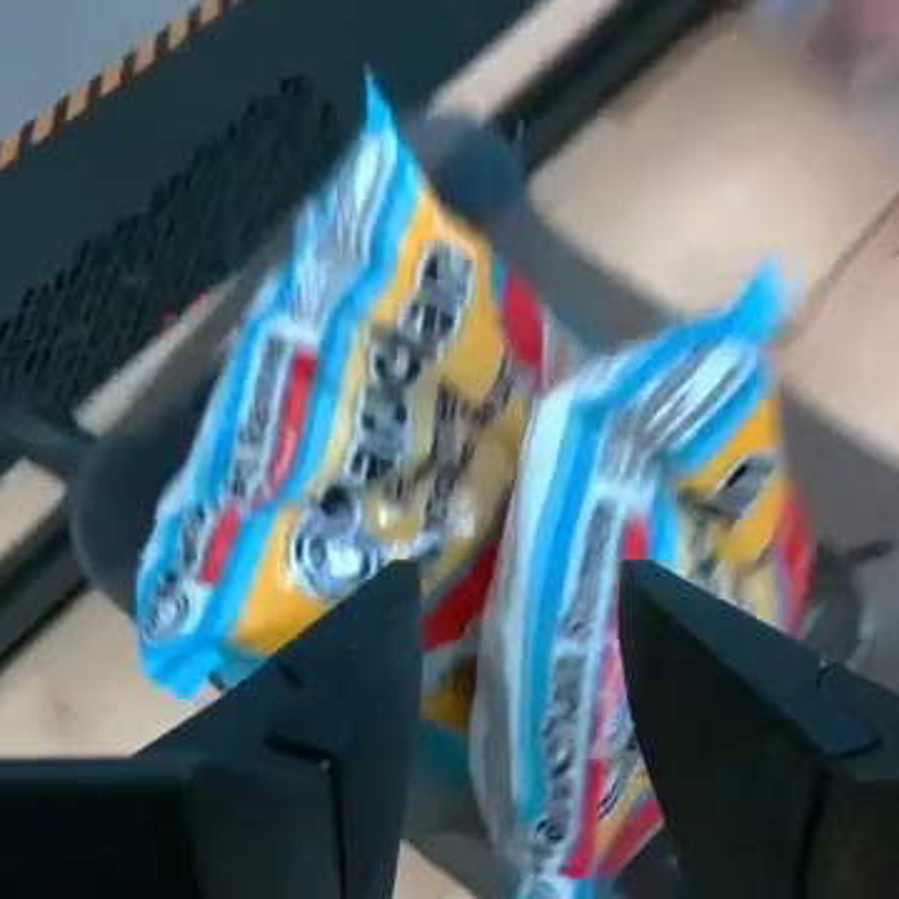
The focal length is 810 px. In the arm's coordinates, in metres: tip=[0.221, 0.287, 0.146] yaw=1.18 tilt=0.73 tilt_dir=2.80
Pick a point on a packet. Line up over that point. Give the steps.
Packet: at (655, 485)
Where the gripper would land: (511, 640)
Gap right in the picture ~ 0.027 m
Gap up in the picture ~ 0.029 m
Picture right, in the arm's axes = (cos(yaw), sin(yaw)) = (cos(1.18), sin(1.18)) = (0.381, 0.925)
Picture up, in the arm's axes = (-sin(yaw), cos(yaw)) = (-0.925, 0.381)
Move = gap right * picture right + gap up * picture up = 0.027 * (0.381, 0.925) + 0.029 * (-0.925, 0.381) = (-0.017, 0.036) m
Goal = tip + move = (0.221, 0.287) + (-0.017, 0.036) = (0.204, 0.323) m
Distance to move = sqrt((-0.017)**2 + 0.036**2) = 0.040 m
Lined up to begin with (within 0.02 m)? 0.040 >= 0.02, so no
